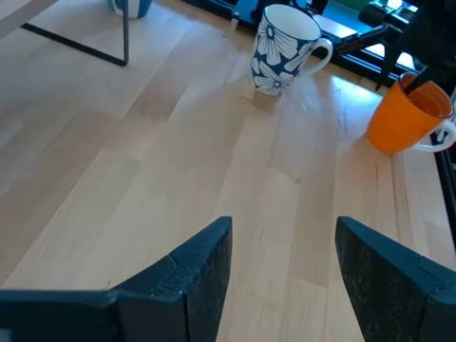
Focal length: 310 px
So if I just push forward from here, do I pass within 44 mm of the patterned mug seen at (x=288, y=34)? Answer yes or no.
no
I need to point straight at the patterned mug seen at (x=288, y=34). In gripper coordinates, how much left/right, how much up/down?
Right: 33 mm / up: 91 mm.
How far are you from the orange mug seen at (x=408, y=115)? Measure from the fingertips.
Approximately 393 mm.
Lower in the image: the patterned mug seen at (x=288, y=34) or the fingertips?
The fingertips.
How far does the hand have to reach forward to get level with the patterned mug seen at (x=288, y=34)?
348 mm.
